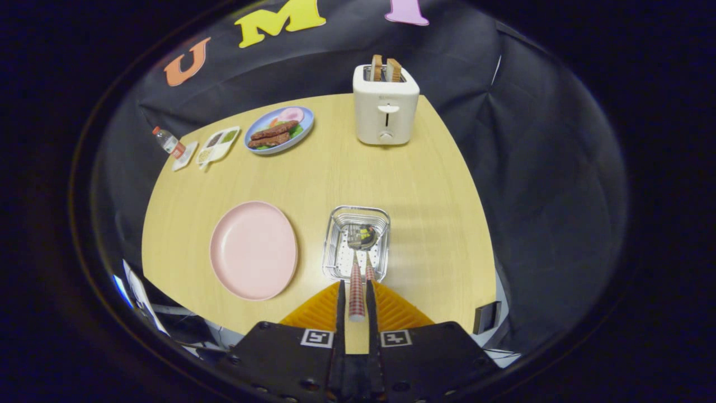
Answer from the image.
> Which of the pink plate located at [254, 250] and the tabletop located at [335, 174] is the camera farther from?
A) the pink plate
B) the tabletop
B
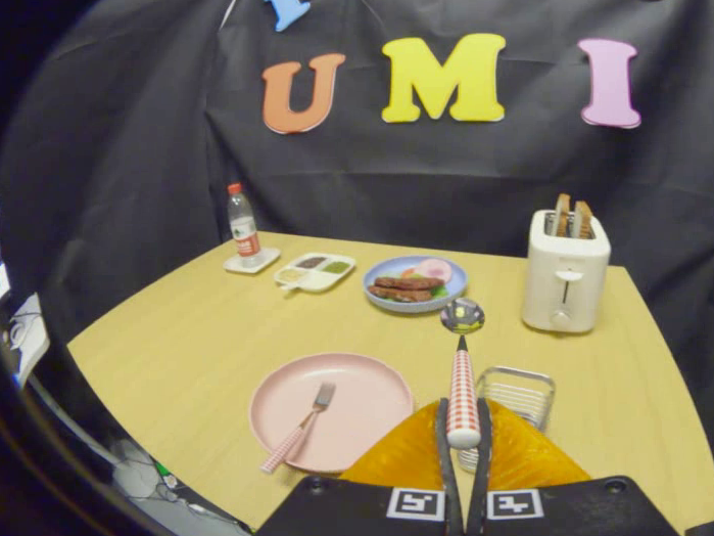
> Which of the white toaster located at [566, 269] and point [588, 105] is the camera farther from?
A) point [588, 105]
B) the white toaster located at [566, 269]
A
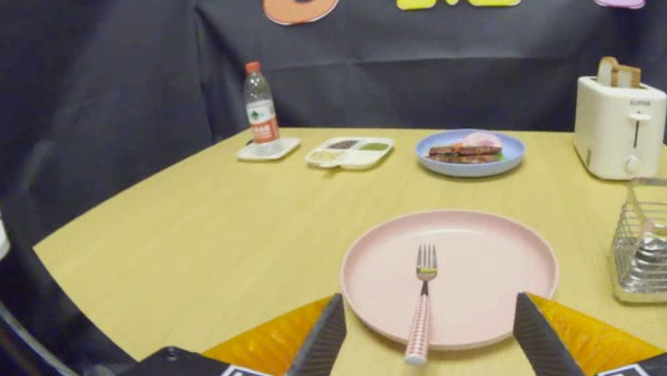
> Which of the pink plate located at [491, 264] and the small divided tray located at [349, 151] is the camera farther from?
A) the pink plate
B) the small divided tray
B
